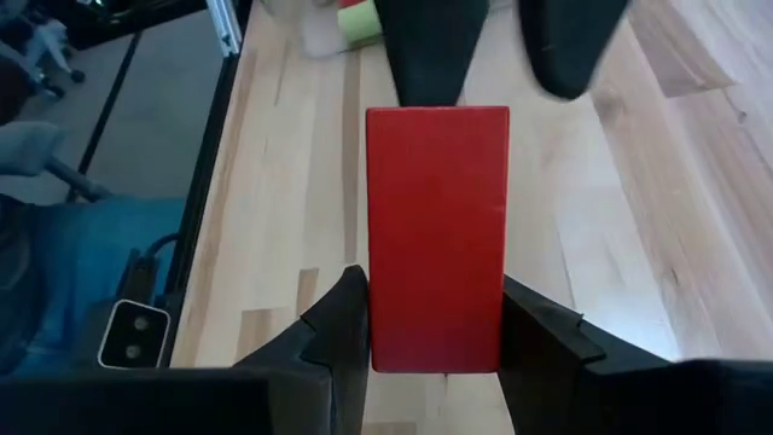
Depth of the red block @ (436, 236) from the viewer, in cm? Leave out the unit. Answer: 8.3
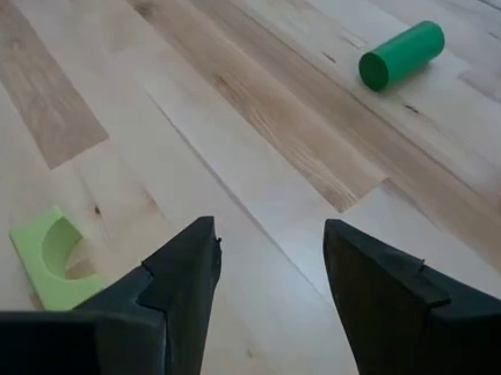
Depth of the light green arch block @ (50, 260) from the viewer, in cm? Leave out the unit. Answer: 20.2
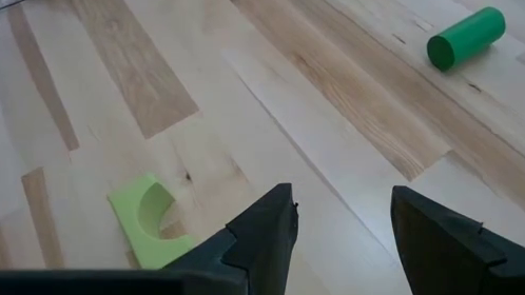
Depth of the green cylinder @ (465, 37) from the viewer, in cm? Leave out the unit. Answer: 26.8
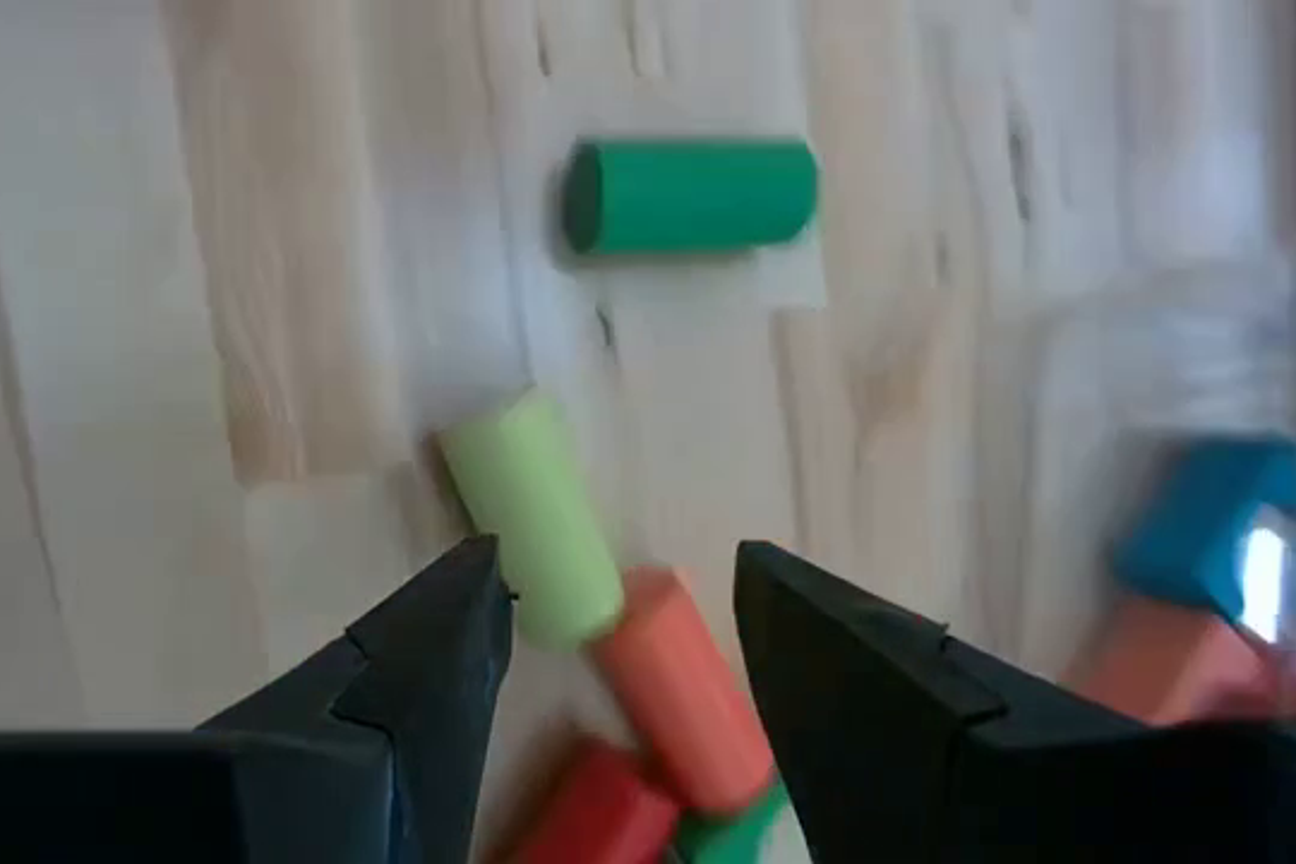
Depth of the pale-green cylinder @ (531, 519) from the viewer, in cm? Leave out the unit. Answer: 18.4
